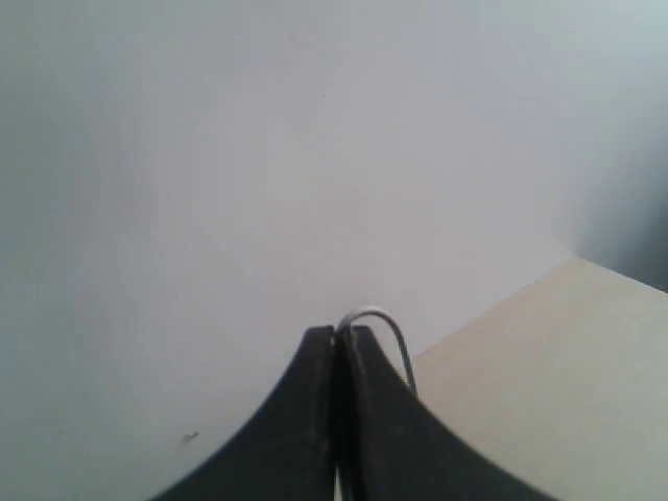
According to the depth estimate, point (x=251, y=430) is 7.7 centimeters from the camera.
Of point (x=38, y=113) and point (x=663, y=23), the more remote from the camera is point (x=663, y=23).
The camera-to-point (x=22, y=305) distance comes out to 54.3 centimeters.
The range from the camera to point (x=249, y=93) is 60.2 centimeters.
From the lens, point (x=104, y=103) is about 52.2 centimeters away.
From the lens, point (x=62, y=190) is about 52.7 centimeters away.
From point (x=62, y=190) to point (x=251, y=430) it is 52.5 centimeters.
